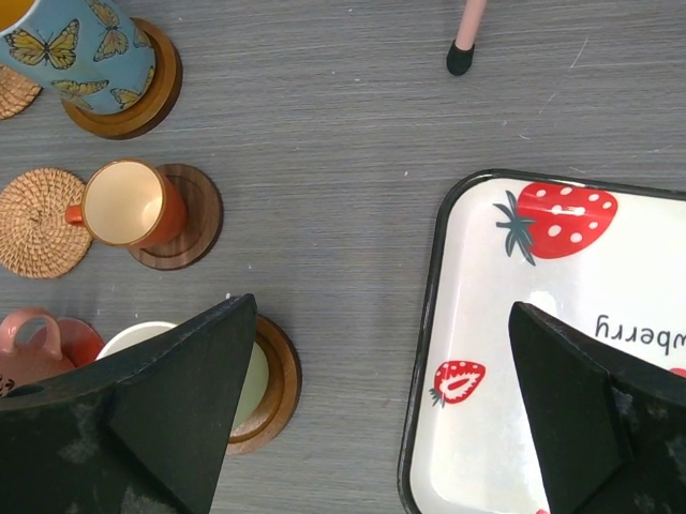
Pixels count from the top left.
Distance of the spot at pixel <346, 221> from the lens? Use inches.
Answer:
That's 14.6 in.
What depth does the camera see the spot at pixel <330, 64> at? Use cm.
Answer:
It's roughly 39.2 cm from the lens.
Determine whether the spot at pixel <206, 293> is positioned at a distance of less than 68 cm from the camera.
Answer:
Yes.
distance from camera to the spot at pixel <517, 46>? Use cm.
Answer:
Maybe 36.0 cm.
